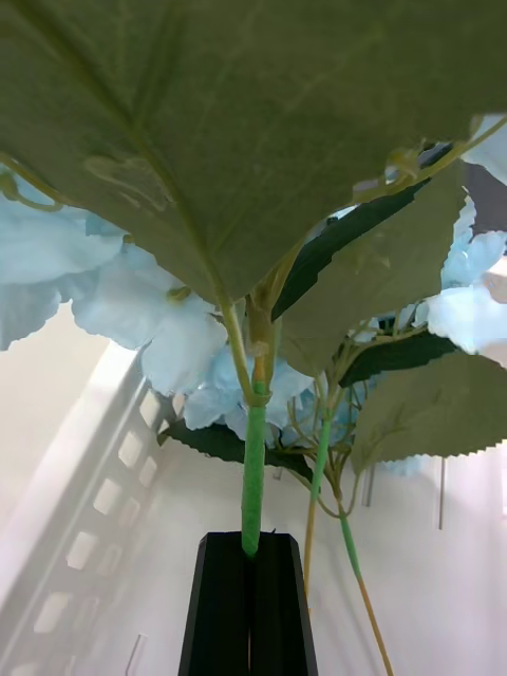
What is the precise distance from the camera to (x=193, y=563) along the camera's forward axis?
24.6 cm

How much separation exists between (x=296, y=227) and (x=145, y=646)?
25.0cm

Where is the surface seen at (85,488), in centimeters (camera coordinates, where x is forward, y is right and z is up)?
(18.6, -7.5, -6.8)

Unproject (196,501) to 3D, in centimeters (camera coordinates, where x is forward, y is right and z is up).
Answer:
(26.6, -3.5, -10.5)

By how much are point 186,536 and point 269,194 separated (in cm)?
24.2

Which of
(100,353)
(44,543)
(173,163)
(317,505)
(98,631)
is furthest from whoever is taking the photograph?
(100,353)

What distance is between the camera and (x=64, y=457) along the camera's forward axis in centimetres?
17.9

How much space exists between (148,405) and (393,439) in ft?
0.474

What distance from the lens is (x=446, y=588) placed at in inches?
9.60

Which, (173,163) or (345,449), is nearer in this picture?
(173,163)

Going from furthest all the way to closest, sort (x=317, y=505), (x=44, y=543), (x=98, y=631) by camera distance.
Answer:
(x=317, y=505) > (x=98, y=631) > (x=44, y=543)

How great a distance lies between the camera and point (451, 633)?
0.232 metres

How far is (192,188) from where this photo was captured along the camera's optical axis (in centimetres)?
6.6

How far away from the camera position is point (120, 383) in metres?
0.200

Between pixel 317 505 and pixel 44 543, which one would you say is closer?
pixel 44 543

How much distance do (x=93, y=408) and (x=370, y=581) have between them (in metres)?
0.190

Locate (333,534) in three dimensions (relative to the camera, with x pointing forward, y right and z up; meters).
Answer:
(0.258, 0.051, -0.123)

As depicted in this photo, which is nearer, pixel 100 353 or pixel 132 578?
pixel 132 578

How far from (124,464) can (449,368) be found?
179 millimetres

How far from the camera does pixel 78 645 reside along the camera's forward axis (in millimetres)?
215

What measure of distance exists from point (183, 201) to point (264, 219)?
0.045ft

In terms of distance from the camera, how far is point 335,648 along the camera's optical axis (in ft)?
0.742

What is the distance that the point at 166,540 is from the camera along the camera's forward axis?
252 mm
